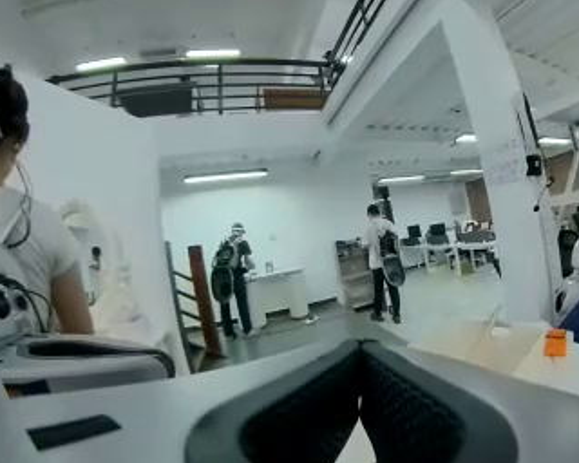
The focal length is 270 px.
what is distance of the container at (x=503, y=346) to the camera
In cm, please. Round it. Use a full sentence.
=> The camera is separated from the container at (x=503, y=346) by 48cm.
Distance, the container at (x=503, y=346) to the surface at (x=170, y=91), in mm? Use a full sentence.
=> The segment joining the container at (x=503, y=346) and the surface at (x=170, y=91) has a length of 4011mm.
